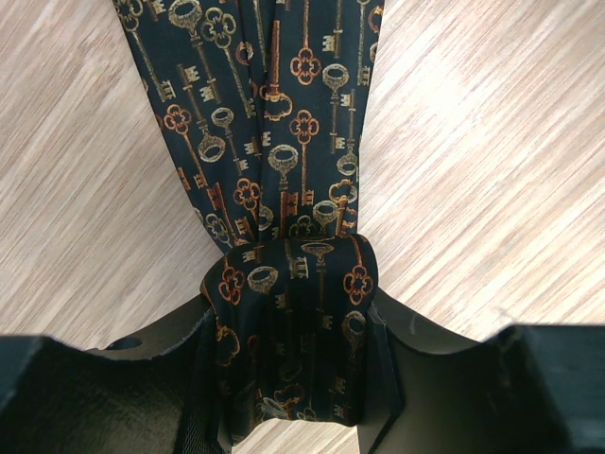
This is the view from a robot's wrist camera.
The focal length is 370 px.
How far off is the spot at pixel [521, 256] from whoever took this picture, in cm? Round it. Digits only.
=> 16
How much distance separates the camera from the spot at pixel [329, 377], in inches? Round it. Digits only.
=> 4
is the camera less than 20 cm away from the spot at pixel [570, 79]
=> Yes.
